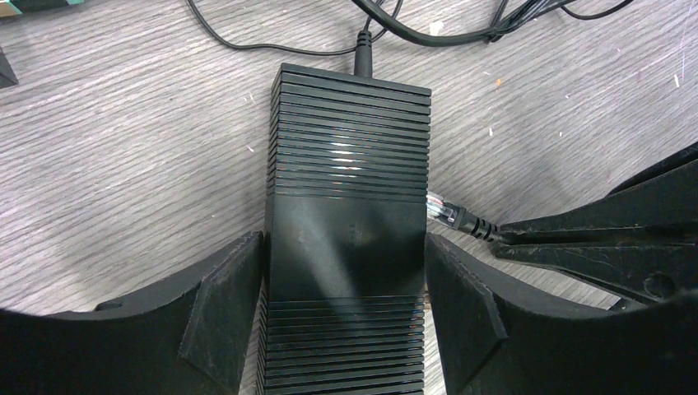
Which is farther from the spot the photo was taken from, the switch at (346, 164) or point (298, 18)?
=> point (298, 18)
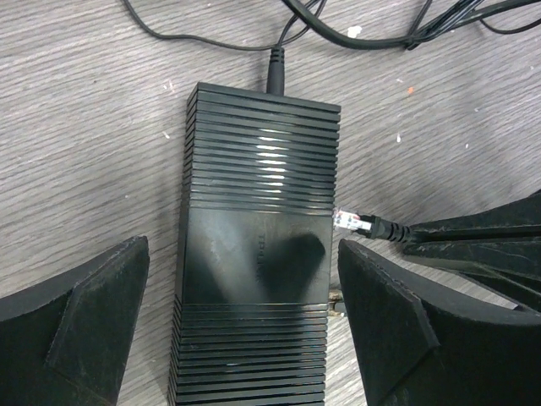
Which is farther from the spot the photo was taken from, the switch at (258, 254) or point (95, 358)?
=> switch at (258, 254)
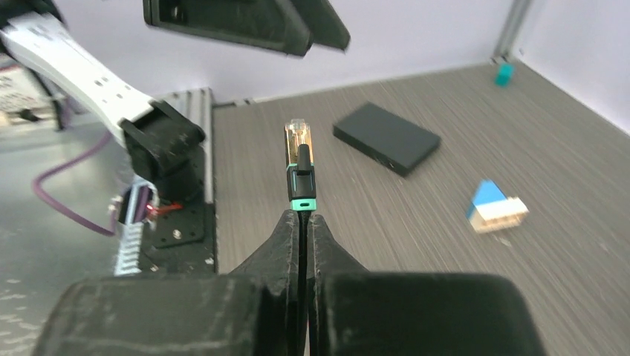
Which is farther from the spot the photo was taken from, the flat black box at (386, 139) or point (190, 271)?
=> flat black box at (386, 139)
